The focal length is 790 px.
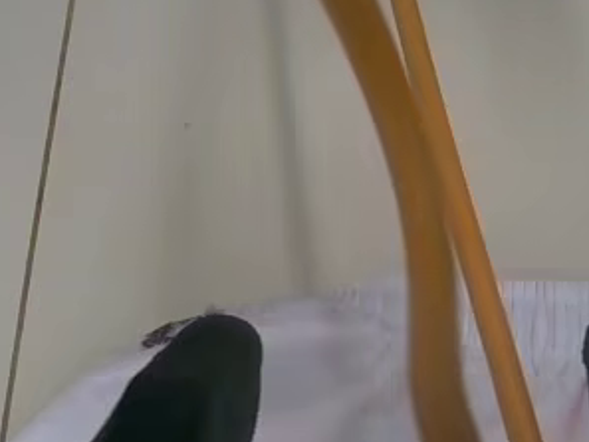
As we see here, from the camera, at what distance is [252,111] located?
29.4cm

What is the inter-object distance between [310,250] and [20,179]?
119mm

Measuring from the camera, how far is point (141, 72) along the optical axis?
0.32 meters

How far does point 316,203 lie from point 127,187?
7.1 centimetres

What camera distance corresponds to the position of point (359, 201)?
26.2 cm

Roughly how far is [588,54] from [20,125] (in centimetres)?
21.5

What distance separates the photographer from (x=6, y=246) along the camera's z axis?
0.29 metres

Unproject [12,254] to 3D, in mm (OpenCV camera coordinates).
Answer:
(-100, 13, 285)

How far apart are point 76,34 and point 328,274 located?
0.16 m

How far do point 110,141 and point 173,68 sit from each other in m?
0.04

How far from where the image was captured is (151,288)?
0.869 feet

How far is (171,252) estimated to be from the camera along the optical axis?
0.888ft

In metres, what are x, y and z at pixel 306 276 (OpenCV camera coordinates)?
(0.004, 0.018, 0.252)

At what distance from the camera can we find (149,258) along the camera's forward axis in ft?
0.89

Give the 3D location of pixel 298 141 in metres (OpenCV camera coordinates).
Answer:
(0.001, -0.028, 0.282)

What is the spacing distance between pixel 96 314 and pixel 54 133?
0.08 m

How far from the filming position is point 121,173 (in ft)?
0.96

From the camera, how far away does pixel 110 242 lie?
0.914 ft
